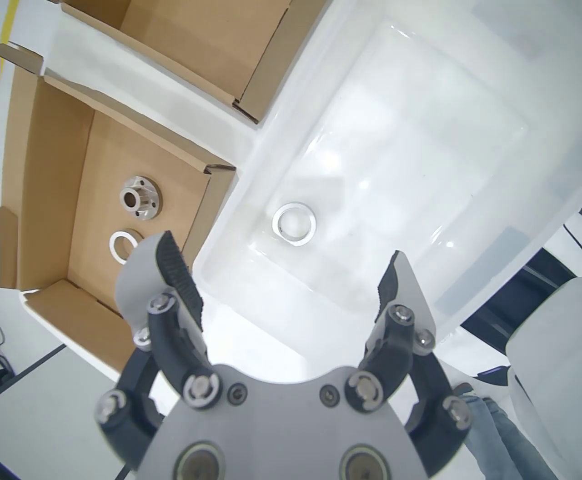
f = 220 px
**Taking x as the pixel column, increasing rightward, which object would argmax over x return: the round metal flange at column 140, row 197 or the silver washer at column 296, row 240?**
The silver washer.

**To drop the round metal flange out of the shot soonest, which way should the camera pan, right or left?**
Right.

